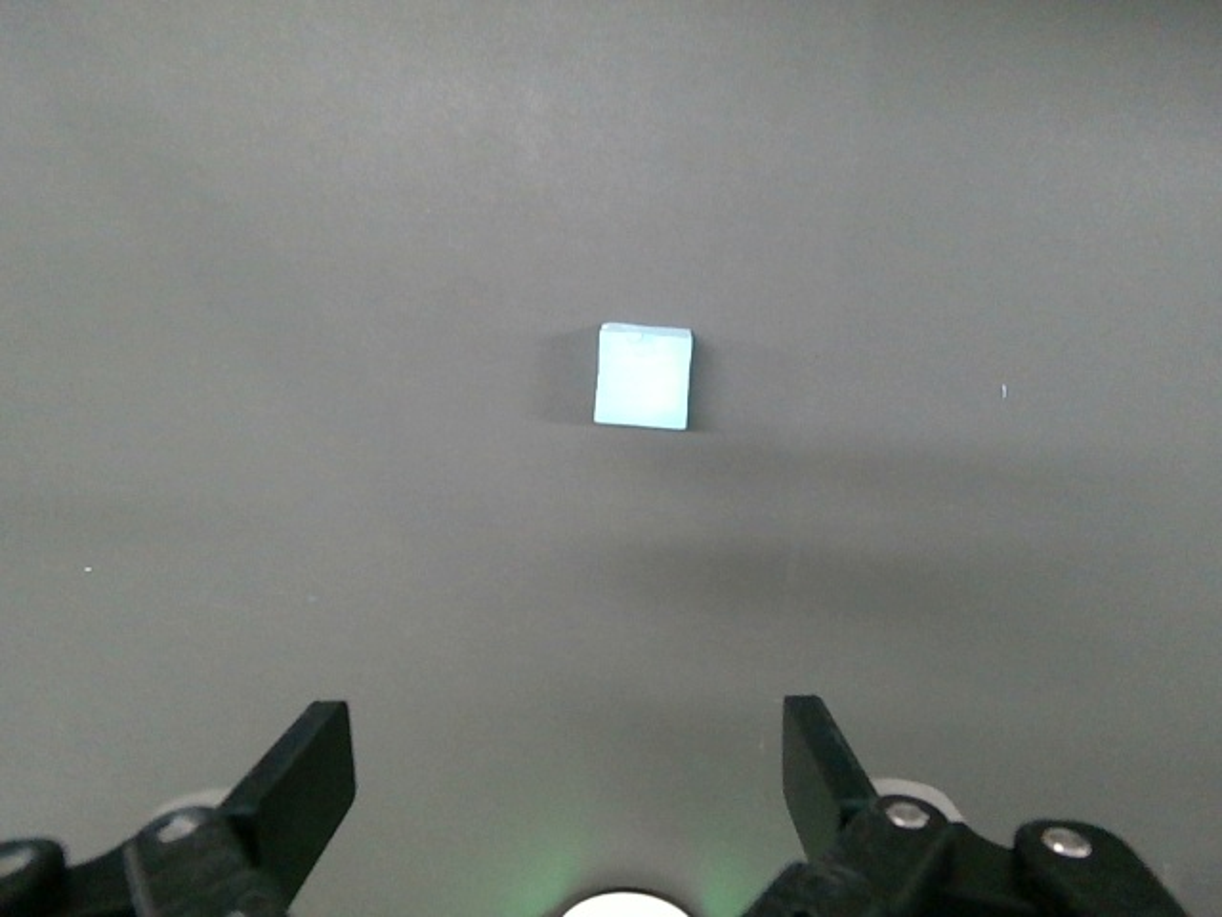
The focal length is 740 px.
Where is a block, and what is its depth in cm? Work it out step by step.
Pixel: (642, 358)
Opposite edges: (639, 427), (647, 328)
Size in pixels = sqrt((647 - 639)**2 + (427 - 328)**2) = 99 px
True size ~ 6.2 cm
Distance = focal length * true size / size in pixels = 740 * 6.2 / 99 = 46.3 cm
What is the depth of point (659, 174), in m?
0.490
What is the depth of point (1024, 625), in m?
0.566
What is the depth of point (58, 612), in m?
0.607
